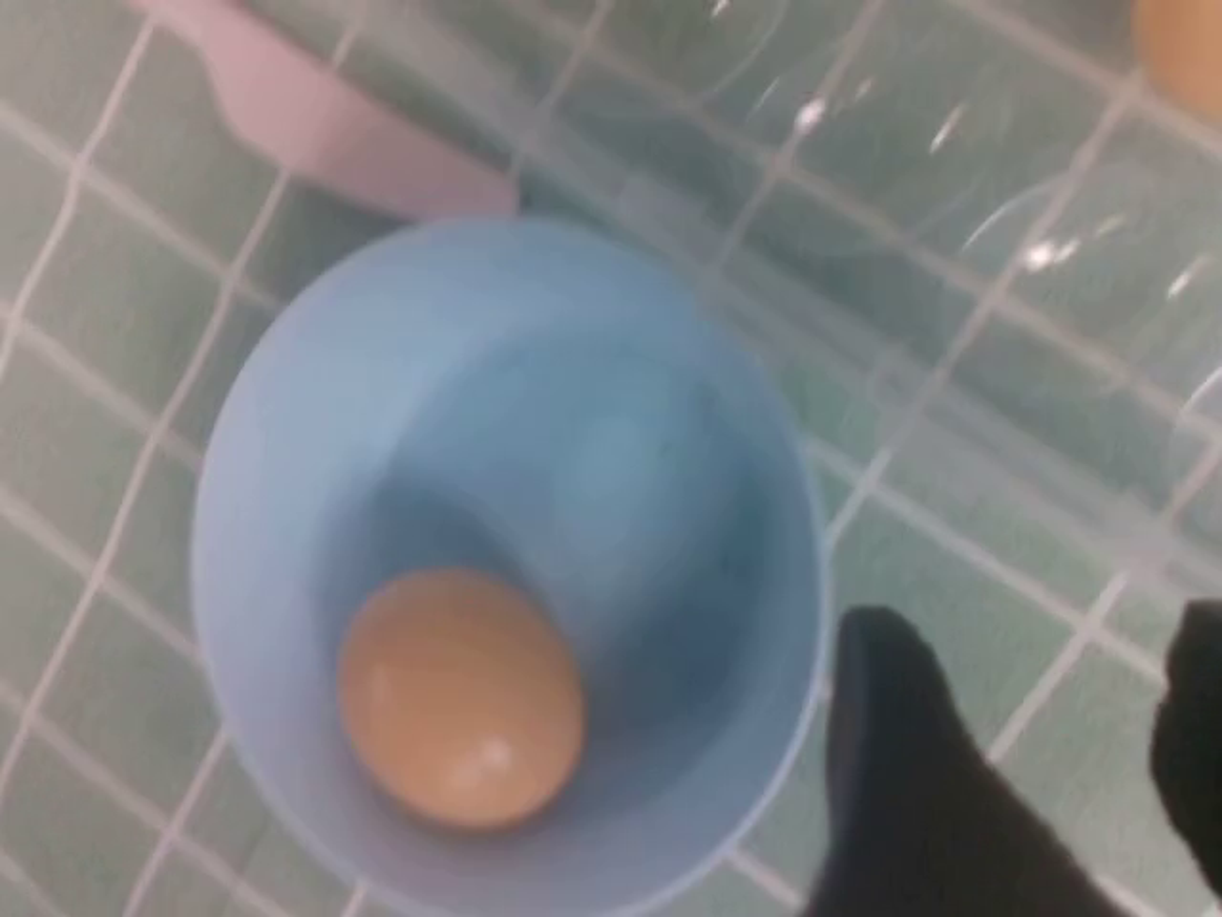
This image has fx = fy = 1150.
Seen from the camera, which is farther off, the bowl at pixel (503, 400) or the egg at pixel (461, 682)? Answer in a sentence. Answer: I think the bowl.
Is the breadth of the egg at pixel (461, 682) smaller than 0.02 meters? Answer: No
How far do you reckon the bowl at pixel (503, 400) is from the egg at pixel (461, 682)? Tell me briefly. Answer: Just about 0.066 meters.
